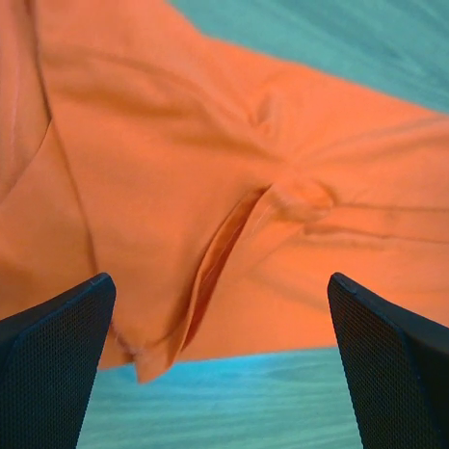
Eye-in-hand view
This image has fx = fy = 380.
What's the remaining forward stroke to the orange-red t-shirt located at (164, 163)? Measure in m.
Something like 0.108 meters.
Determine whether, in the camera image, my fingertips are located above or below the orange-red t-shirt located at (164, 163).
In the camera image, the fingertips are below the orange-red t-shirt located at (164, 163).
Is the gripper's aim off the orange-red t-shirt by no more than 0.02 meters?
no
